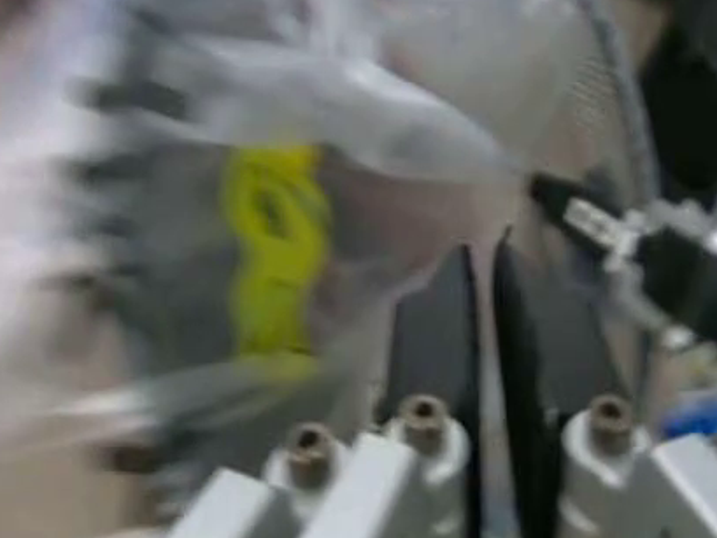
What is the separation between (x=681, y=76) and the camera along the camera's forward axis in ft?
2.378

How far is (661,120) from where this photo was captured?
0.760 m

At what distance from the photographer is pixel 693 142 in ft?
2.350

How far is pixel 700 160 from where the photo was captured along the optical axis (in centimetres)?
70.8

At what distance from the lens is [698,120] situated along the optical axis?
0.706 meters

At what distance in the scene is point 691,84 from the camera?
2.336 feet

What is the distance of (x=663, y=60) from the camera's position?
749mm
